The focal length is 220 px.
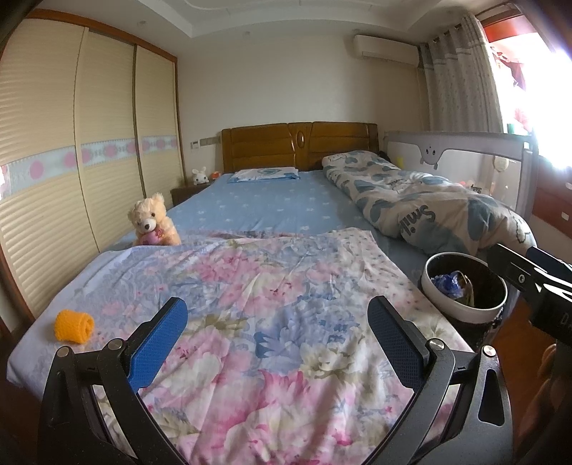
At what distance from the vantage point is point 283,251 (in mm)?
525

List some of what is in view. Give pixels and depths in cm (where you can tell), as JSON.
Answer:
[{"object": "pink floral bedspread", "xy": [272, 315], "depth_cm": 32.5}, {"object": "small orange knitted roll", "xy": [73, 326]}]

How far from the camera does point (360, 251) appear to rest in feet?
1.60

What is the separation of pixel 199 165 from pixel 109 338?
8.429 feet

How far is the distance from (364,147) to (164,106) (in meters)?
2.34

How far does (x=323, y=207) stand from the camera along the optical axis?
1.11 metres

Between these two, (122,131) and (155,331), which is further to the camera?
(122,131)

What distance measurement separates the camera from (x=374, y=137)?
2.14m

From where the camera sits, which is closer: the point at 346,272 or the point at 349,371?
the point at 349,371

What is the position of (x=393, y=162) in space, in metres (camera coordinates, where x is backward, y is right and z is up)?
(-1.909, 1.185, 0.732)

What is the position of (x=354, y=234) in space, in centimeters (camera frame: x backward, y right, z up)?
(-57.8, 21.7, 0.1)

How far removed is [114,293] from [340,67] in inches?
109.38

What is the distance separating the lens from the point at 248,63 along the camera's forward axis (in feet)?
6.58

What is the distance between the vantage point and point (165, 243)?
65.7 centimetres

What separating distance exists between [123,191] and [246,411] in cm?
198.2

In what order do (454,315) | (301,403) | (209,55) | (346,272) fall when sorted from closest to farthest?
(301,403) → (454,315) → (346,272) → (209,55)

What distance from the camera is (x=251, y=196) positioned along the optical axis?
1457mm

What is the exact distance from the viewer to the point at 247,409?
0.590 feet
